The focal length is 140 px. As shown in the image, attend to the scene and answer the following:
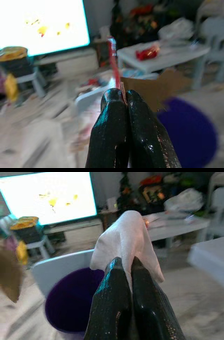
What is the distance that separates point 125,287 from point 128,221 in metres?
0.056

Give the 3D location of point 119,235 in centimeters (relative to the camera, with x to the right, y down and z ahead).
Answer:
(0.5, -1.3, 9.7)

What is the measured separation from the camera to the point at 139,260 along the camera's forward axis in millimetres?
79

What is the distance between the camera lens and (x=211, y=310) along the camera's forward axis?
3.108ft

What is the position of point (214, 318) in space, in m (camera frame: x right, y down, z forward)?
(0.650, 0.404, 0.906)

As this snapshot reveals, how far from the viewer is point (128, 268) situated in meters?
0.072

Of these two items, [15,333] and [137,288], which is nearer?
[137,288]

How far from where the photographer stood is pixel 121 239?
91 mm

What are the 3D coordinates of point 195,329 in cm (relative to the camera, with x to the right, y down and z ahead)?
(50.5, 45.6, 86.4)

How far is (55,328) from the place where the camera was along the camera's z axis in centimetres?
37.3

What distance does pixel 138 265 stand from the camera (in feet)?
0.238

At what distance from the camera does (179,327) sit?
57mm

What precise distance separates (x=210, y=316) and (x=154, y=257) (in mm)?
1073

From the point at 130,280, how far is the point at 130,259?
0.013m

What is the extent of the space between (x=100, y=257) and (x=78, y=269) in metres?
0.507

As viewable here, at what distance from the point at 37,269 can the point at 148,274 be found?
0.605 meters

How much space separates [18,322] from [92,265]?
4.121 feet

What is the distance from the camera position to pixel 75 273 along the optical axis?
0.556 metres

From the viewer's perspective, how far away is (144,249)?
0.112m
